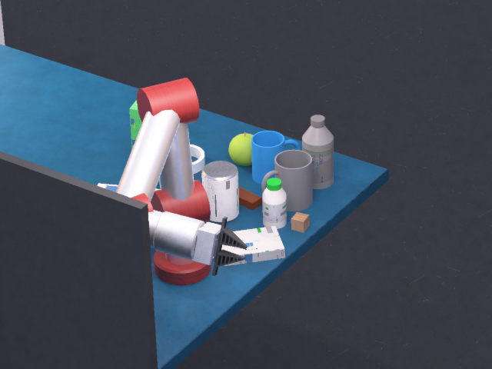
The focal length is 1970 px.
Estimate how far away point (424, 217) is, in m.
5.692
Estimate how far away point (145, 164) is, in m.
3.636
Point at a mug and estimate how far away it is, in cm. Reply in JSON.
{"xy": [267, 152], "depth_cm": 413.2}
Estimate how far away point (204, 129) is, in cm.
437.9
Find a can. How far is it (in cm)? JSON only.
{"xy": [221, 190], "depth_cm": 400.9}
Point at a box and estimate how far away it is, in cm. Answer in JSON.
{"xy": [258, 245], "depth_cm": 394.1}
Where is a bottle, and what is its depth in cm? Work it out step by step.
Position in the image: (274, 204)
Edges: (274, 177), (274, 225)
Apparent span = 225 - 177 = 48 px
Real span ~ 10.0 cm
Distance from the camera = focal length * real span / apparent span = 1970 * 10.0 / 48 = 410.4 cm
